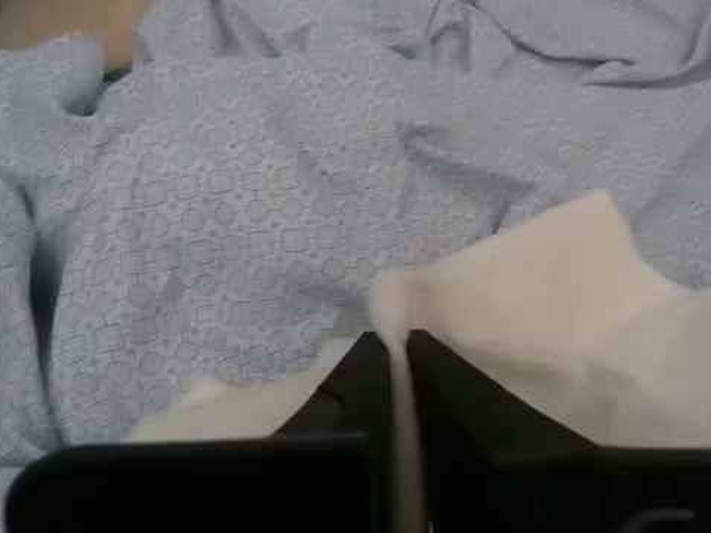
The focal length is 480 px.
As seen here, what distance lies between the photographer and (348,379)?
0.079 meters

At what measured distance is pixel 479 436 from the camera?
6.1 centimetres

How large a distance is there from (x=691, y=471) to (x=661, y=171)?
241 mm

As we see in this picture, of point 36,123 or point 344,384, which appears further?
point 36,123

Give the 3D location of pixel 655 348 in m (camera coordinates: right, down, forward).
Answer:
(0.109, 0.030, 0.172)

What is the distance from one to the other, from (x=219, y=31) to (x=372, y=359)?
19.1 cm

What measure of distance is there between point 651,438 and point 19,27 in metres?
0.335

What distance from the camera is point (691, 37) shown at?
0.863 feet

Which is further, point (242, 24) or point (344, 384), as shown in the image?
point (242, 24)

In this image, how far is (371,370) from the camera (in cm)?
8.2

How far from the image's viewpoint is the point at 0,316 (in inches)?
5.73

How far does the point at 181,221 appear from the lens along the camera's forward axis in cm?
15.5

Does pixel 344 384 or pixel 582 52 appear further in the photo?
pixel 582 52

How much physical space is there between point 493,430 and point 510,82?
0.689ft

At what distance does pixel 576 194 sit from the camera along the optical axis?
0.220m

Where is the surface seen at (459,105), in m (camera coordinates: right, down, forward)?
(0.046, -0.070, 0.209)

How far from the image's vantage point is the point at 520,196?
21.2 cm
